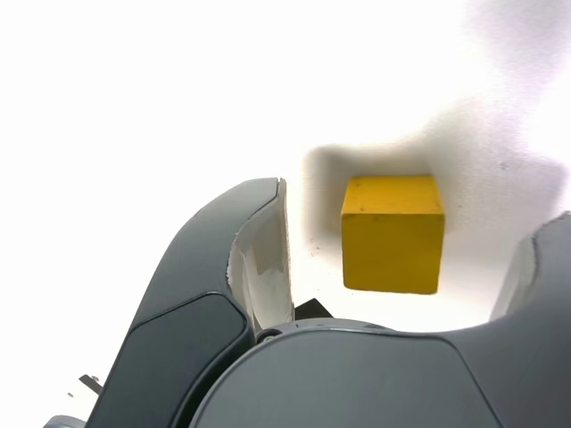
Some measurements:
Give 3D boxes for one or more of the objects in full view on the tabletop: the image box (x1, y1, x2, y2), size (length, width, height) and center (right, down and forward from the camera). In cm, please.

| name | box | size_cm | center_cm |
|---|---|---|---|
| yellow cube | [342, 176, 444, 294] | [4.0, 3.9, 4.0] | [4.9, 0.7, 16.2] |

